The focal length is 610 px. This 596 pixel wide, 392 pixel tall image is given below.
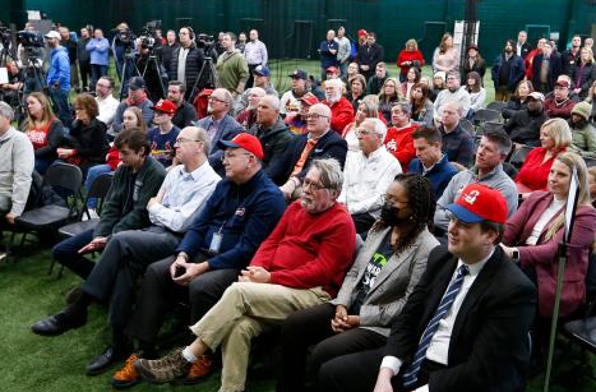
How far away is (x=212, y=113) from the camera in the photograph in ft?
20.3

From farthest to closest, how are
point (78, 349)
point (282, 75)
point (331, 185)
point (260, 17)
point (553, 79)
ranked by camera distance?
point (260, 17) > point (282, 75) > point (553, 79) > point (78, 349) > point (331, 185)

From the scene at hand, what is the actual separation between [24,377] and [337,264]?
1.94 meters

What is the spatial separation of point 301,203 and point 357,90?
7.28 meters

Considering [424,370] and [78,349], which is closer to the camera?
[424,370]

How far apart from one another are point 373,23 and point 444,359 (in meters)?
20.9

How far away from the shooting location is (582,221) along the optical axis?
323 centimetres

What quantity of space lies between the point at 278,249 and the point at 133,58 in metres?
9.51

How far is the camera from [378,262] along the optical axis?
307 cm

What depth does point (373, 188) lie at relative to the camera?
4733 mm

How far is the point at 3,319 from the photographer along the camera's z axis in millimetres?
4177

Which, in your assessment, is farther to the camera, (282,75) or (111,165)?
(282,75)

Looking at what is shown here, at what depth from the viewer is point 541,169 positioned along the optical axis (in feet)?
15.3

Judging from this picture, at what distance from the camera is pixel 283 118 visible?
25.6 feet

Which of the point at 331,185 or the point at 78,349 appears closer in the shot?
the point at 331,185

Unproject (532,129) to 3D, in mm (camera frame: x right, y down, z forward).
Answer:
(2724, -759, 7080)

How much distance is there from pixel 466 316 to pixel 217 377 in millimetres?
1763

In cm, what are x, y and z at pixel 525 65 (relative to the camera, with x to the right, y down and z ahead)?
(418, -238, 1130)

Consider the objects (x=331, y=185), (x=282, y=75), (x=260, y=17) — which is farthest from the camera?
(x=260, y=17)

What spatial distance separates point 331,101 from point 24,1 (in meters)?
17.1

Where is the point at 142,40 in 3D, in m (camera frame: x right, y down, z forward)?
(-2.93, -2.91, 11.70)

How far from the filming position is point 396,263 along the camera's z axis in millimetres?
2888

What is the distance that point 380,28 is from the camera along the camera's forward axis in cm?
2274
